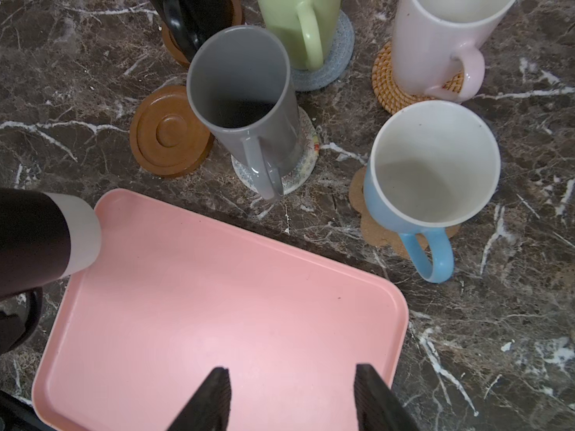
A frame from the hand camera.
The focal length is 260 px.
Prompt: In the photo, does the black mug near <4, 240> appear to the left of the hand? (Y/N)
Response: Y.

Prompt: Is the grey mug near <240, 86> at a distance of less than 20 inches from the tips of the gripper fingers? (Y/N)
Response: Y.

Prompt: Is the pink tray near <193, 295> located at the right of the gripper, in this picture? (Y/N)
Response: N.

Prompt: What advance is still needed to bring the fingertips level with the pink tray?
Response: Approx. 7.0 inches.

